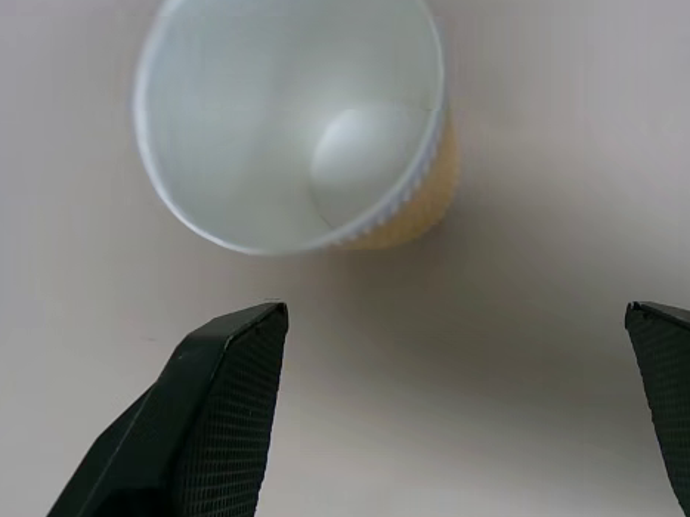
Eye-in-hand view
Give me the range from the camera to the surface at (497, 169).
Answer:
0.192 m.
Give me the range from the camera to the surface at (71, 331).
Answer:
0.243 m.
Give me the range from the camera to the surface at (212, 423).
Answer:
0.069 m.
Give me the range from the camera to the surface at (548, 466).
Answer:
0.181 m.
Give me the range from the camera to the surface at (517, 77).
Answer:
0.191 m.
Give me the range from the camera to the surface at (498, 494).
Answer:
0.186 m.
